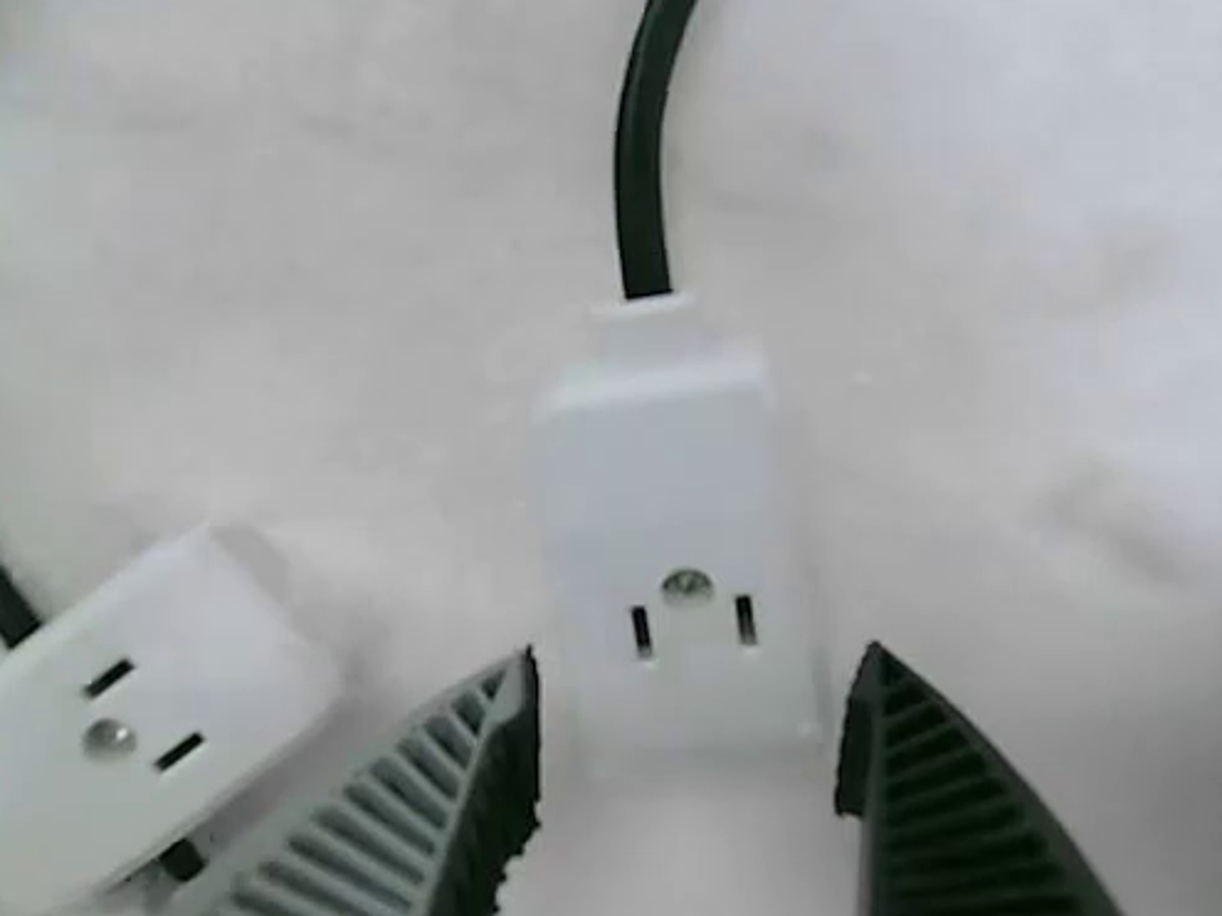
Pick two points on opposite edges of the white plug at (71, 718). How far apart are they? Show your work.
True size: about 2.9 cm
Opposite edges: (18, 651), (169, 840)
Size in pixels = sqrt((169 - 18)^2 + (840 - 651)^2) = 242 px
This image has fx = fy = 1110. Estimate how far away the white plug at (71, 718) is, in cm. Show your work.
Depth = focal length * true size / size in pixels = 1110 * 2.9 / 242 = 13.3 cm
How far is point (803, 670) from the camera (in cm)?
15.3
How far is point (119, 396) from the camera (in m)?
0.148
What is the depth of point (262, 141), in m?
0.134
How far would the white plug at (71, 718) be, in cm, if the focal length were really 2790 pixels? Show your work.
Depth = focal length * true size / size in pixels = 2790 * 2.9 / 242 = 33.4 cm
